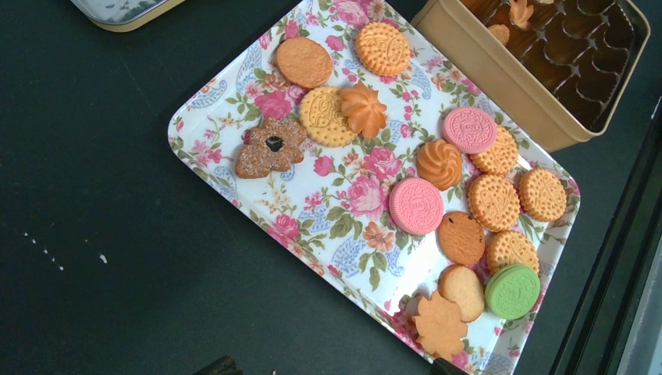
> camera to the point at (620, 68) distance pls
[A] 315 millimetres
[B] 534 millimetres
A
> Estimate the distance between the camera and the point at (375, 220).
[A] 252 millimetres
[B] 425 millimetres
A
> Is the point at (261, 88) at a shallower depth than the point at (177, 252)?
[A] No
[B] Yes
A
> please estimate depth for the point at (215, 41)
[A] 248 millimetres
[B] 121 millimetres
A
